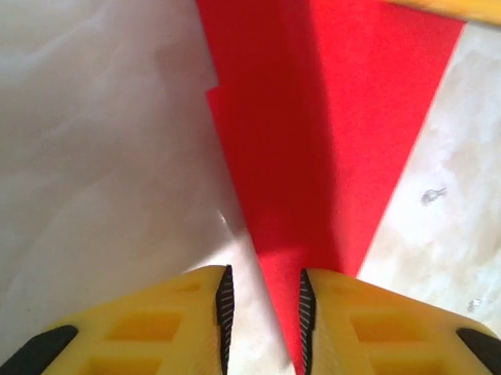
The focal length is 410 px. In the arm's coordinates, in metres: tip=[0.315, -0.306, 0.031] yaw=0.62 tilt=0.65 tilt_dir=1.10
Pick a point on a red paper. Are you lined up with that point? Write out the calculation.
Red paper: pixel (330, 71)
Going straight down, the gripper lands at: (232, 259)
Offset right in the picture: about 0.030 m
Offset up in the picture: about 0.049 m
Picture right, in the arm's axes = (cos(yaw), sin(yaw)) = (cos(0.62), sin(0.62)) = (0.814, 0.581)
Picture up, in the arm's axes = (-sin(yaw), cos(yaw)) = (-0.581, 0.814)
Move = offset right * picture right + offset up * picture up = 0.030 * (0.814, 0.581) + 0.049 * (-0.581, 0.814) = (-0.004, 0.057) m
New position = tip + move = (0.315, -0.306) + (-0.004, 0.057) = (0.311, -0.249) m
Distance to move = sqrt((-0.004)^2 + 0.057^2) = 0.057 m
Lined up (within 0.02 m)? 0.057 >= 0.02, so no
